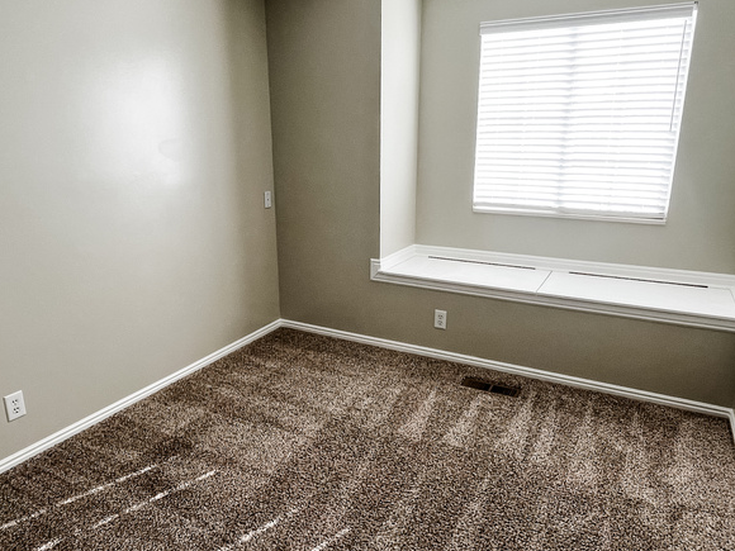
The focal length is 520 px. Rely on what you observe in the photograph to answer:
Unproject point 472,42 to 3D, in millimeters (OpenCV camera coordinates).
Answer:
(663, -1501, 3395)

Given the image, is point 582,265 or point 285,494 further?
point 582,265

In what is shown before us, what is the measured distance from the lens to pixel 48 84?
2.18 metres

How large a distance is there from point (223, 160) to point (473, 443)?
2.19m

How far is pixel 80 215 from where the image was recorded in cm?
238

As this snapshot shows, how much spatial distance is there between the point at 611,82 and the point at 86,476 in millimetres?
3448

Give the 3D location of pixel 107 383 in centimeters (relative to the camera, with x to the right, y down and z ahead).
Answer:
(-137, 57, 263)

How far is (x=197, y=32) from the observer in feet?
9.40

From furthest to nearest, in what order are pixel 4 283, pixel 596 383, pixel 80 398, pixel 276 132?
pixel 276 132, pixel 596 383, pixel 80 398, pixel 4 283

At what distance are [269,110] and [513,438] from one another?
8.40 feet

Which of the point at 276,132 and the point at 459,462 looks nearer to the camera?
the point at 459,462

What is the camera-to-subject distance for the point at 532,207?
11.3 ft

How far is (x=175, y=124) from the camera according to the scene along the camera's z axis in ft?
9.24

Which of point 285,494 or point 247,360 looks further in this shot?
point 247,360

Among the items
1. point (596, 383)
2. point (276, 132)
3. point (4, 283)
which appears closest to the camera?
point (4, 283)

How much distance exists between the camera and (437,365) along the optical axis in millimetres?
3313

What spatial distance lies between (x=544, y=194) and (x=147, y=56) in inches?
97.4

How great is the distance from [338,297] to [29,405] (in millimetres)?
1957

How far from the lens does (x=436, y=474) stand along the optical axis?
7.42 ft

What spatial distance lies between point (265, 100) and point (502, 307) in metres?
2.06

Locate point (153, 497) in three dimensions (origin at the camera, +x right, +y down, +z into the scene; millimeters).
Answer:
(-892, 923, 2080)

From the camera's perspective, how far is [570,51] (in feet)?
10.4

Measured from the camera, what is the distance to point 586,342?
2.95 metres
